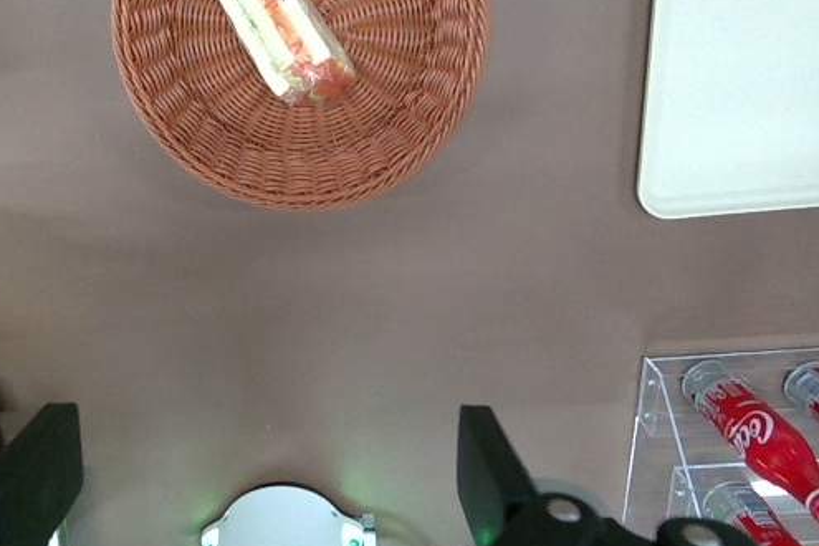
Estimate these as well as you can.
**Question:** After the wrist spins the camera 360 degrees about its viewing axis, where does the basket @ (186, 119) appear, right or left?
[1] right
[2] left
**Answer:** 2

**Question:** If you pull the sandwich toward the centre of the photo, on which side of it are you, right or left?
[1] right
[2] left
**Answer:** 1

